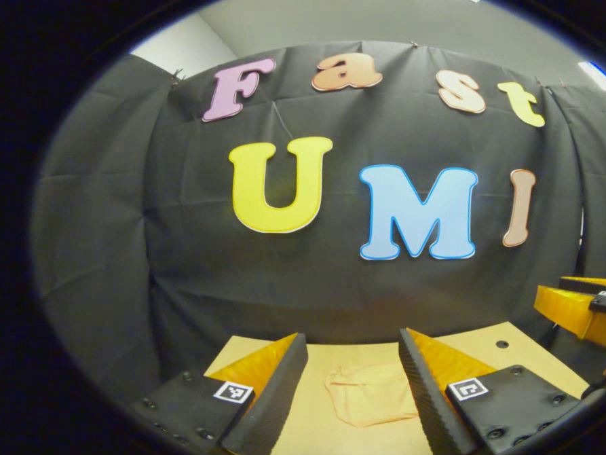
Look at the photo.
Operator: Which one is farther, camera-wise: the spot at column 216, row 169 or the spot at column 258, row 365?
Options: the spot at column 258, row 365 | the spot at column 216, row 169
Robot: the spot at column 216, row 169
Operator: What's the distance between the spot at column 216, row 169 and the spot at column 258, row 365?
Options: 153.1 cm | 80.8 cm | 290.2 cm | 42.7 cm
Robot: 80.8 cm
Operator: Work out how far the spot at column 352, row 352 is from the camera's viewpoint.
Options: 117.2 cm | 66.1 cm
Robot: 66.1 cm
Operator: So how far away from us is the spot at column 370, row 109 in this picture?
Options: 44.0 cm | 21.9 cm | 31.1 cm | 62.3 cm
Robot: 62.3 cm
